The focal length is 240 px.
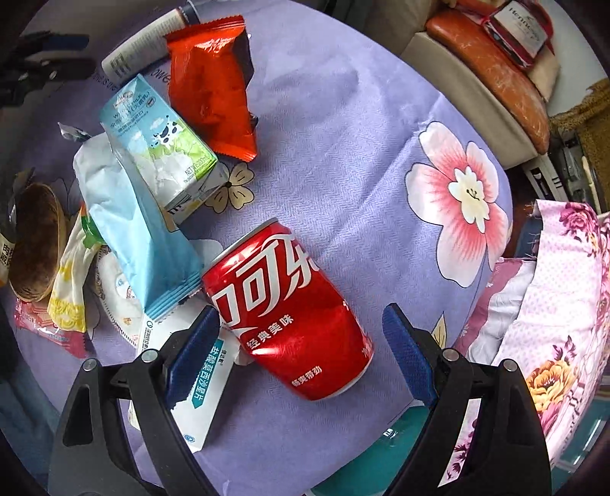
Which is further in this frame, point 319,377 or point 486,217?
point 486,217

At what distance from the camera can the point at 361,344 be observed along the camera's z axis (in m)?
0.11

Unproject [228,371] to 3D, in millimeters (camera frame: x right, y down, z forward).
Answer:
(-41, 72, 116)

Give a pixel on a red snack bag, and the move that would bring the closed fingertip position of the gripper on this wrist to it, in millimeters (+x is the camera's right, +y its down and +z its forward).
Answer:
(214,84), offset (-54, -135, -18)

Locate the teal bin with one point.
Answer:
(397, 439)

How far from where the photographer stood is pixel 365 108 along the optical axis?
17.6cm

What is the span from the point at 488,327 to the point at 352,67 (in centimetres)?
55.5

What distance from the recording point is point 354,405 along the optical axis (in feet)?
0.50

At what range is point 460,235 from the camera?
0.557 feet

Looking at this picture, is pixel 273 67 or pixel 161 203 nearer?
pixel 161 203

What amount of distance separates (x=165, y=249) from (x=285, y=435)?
16.4 centimetres

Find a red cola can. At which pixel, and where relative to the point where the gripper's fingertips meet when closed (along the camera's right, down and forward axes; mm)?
(286,305), offset (-8, -9, -24)

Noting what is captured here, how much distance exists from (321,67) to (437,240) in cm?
19.0

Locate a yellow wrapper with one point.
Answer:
(71, 290)

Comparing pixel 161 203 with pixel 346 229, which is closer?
pixel 161 203

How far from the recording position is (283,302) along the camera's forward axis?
4.12 inches

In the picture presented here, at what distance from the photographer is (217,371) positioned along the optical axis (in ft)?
0.38

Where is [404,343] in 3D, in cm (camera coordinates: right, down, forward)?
(4.3, 4.1, 8.5)

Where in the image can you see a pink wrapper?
[50,332]

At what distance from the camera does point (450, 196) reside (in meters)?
0.17

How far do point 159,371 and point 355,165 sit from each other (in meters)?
0.17

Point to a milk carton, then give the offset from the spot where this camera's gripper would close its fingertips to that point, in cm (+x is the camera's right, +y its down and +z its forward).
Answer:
[156, 141], offset (-9.2, -10.2, -1.3)

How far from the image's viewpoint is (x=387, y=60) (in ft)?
0.62
